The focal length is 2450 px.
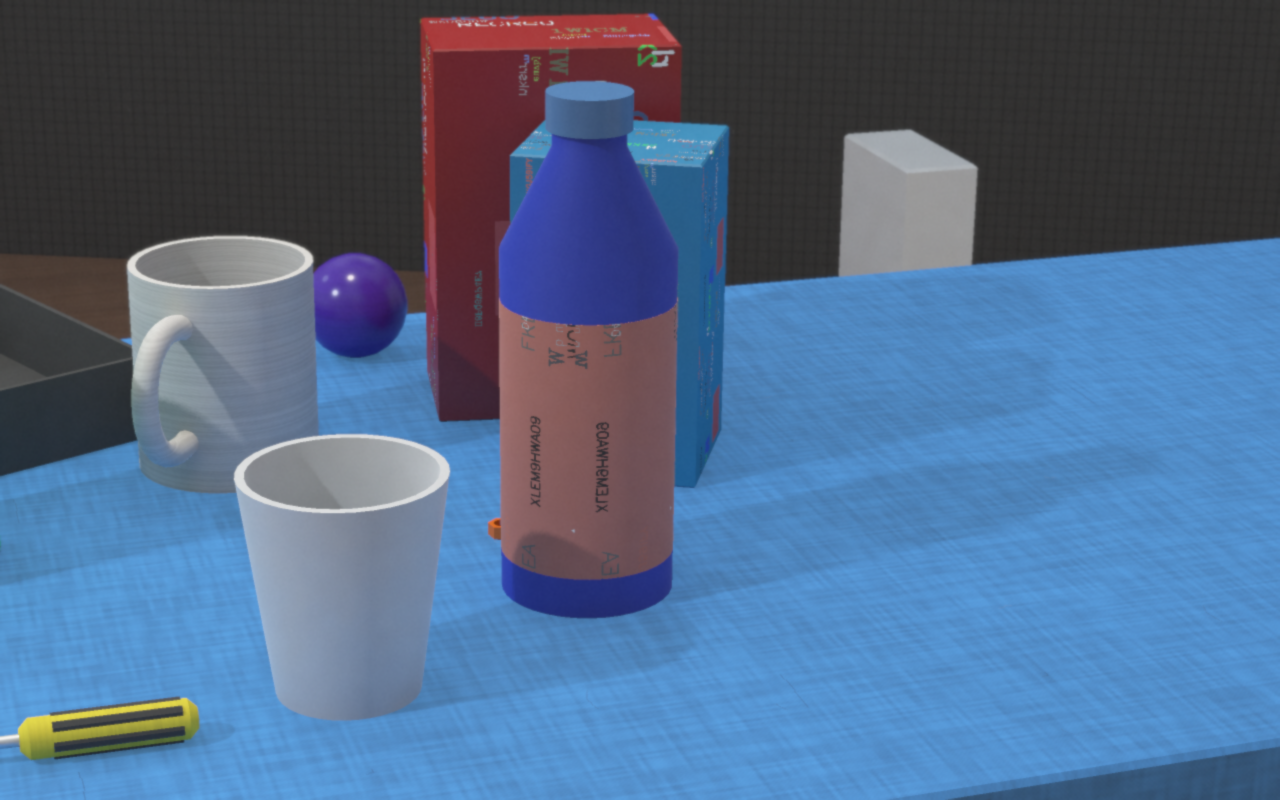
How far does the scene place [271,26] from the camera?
4.380 meters

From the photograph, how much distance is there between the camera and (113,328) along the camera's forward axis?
164.23 inches

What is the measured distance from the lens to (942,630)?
33.74 inches

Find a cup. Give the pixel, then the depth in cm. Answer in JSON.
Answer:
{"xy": [344, 567], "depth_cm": 76.1}

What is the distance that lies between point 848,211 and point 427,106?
7.191 feet

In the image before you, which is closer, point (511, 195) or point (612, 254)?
point (612, 254)

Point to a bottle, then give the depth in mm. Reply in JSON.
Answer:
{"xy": [588, 371], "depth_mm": 831}

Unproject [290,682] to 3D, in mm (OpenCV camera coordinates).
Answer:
(-113, 91, 788)

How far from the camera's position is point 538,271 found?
824 millimetres

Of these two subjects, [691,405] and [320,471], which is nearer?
[320,471]

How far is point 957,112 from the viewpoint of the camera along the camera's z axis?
4.304 m

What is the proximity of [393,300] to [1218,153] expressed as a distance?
3.390 metres

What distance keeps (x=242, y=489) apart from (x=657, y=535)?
16.4cm

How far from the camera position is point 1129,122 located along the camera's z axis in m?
4.279

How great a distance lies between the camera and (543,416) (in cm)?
84.1

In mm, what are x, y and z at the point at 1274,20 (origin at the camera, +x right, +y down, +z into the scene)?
(1088, -651, 4194)

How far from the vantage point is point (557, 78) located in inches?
39.53

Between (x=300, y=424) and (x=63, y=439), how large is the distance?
0.101 meters

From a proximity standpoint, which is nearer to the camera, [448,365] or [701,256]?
[701,256]
